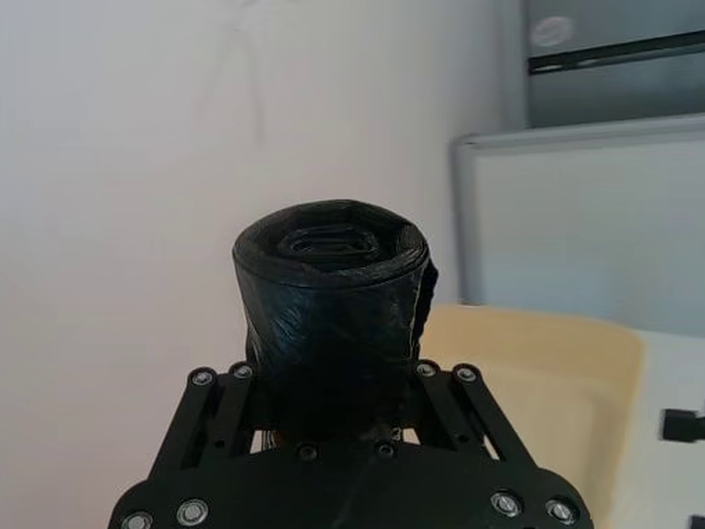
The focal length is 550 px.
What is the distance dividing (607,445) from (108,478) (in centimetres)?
42.8

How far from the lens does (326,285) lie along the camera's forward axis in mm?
118

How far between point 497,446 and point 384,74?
0.65m

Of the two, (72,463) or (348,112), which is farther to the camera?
(348,112)

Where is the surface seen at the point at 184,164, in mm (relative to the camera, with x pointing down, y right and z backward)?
(-85, -143, -460)

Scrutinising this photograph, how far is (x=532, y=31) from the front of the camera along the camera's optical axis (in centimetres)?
99.7

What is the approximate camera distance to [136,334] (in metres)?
0.43

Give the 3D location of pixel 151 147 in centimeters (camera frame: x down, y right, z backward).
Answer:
(-9.3, -16.1, -43.2)

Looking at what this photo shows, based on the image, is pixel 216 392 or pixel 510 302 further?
pixel 510 302

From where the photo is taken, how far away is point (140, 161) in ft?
1.39

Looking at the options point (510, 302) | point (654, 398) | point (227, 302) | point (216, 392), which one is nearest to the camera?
point (216, 392)

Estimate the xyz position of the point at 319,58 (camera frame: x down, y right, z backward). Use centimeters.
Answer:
(-22.4, -3.7, -60.1)

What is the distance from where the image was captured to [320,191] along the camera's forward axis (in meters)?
0.62

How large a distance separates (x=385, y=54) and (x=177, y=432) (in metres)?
0.66

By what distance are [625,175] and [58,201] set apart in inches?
27.72

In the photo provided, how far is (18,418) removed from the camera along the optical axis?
352 mm

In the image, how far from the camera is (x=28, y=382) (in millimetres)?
357

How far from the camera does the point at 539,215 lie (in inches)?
33.47

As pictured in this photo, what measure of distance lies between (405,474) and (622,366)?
51.4 centimetres

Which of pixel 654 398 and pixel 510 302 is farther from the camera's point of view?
pixel 510 302

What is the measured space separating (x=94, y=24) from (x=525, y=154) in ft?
2.05

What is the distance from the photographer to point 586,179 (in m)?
0.79

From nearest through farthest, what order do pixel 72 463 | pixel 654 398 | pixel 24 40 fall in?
pixel 24 40, pixel 72 463, pixel 654 398
